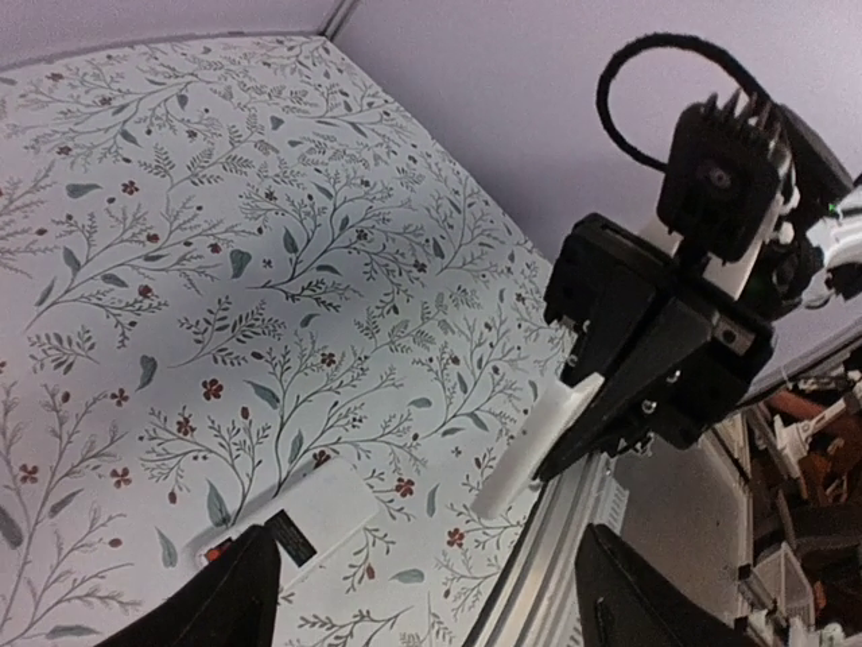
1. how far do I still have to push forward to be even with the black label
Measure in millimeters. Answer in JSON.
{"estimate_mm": 120}
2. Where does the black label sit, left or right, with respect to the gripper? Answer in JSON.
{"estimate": "left"}
